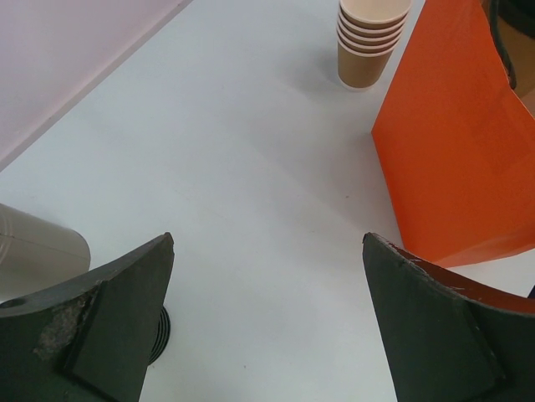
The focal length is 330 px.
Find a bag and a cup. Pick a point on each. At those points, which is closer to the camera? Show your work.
Bag: pixel (454, 130), depth ≈ 26.8 cm
Cup: pixel (370, 14), depth ≈ 38.6 cm
Comparison: 26.8 < 38.6
Closer to the camera: bag
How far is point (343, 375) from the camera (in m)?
0.383
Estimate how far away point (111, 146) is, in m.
0.518
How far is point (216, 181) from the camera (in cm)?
48.1
